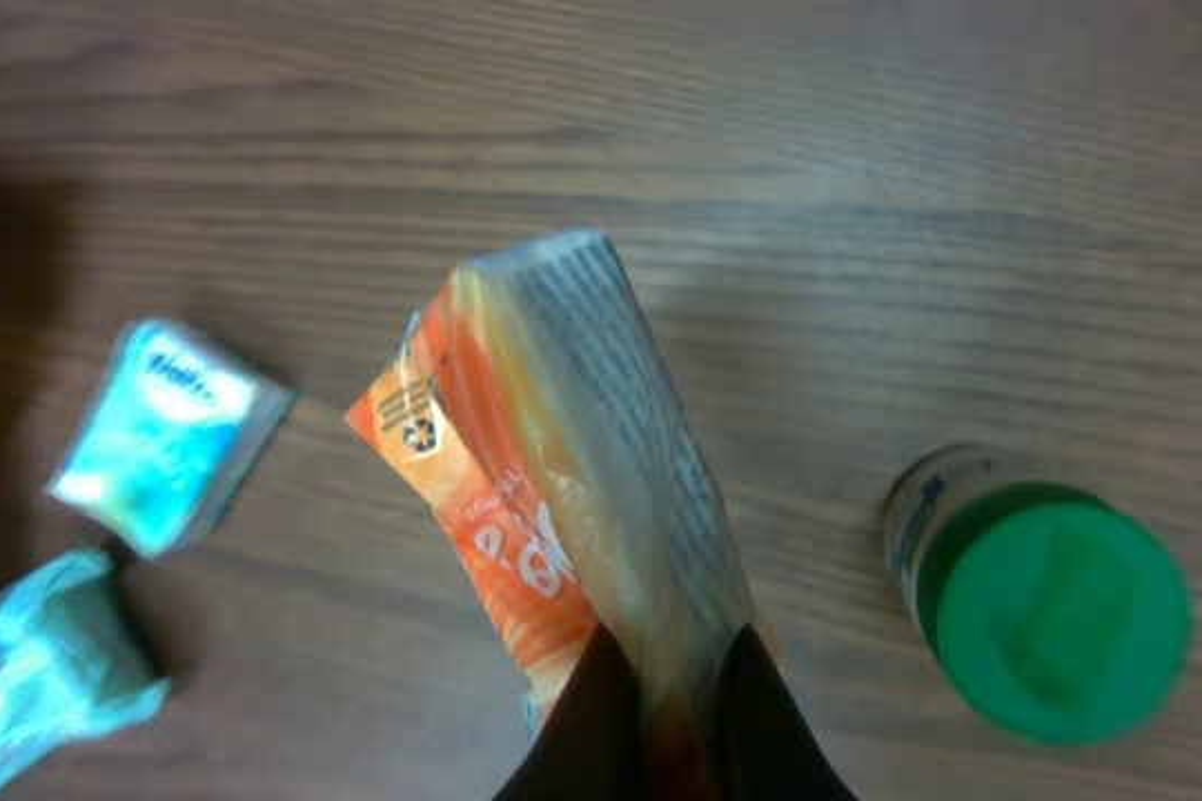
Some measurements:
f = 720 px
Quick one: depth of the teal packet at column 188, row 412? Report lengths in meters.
Approximately 0.260m.
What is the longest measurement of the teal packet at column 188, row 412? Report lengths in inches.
Approximately 3.1in.
